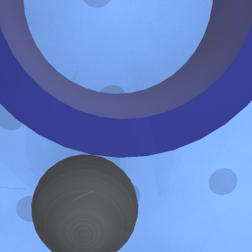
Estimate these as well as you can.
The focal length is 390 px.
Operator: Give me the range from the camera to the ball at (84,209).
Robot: Close to 13.6 centimeters.
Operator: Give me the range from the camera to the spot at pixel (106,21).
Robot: Close to 16.1 centimeters.
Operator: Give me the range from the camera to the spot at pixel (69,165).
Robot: Close to 14.6 centimeters.
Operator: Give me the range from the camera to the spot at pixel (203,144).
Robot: Close to 17.6 centimeters.
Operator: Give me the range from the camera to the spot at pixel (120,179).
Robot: Close to 14.8 centimeters.
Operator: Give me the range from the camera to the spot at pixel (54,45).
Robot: Close to 16.1 centimeters.
